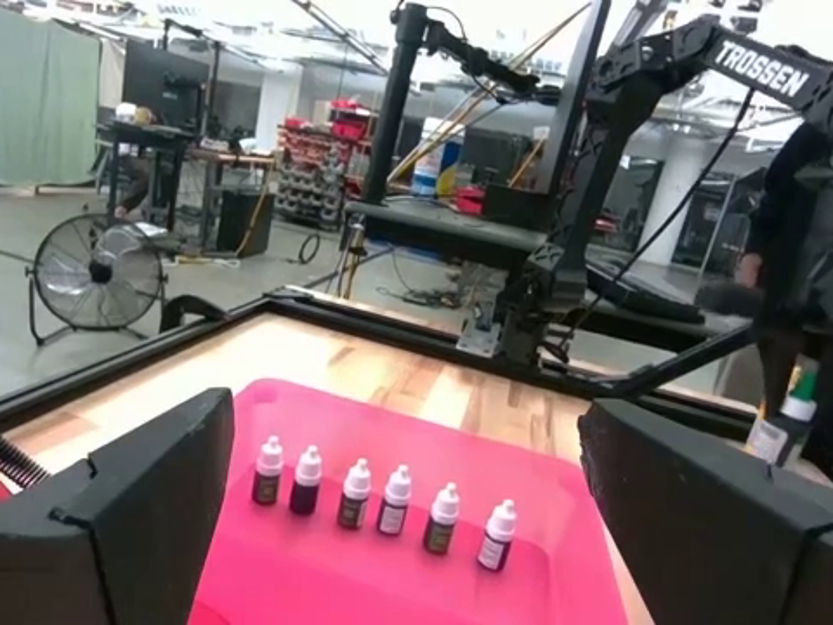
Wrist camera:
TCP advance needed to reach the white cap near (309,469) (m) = 0.262
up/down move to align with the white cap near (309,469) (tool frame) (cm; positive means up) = -19.6
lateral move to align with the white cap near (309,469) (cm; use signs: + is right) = -5.1
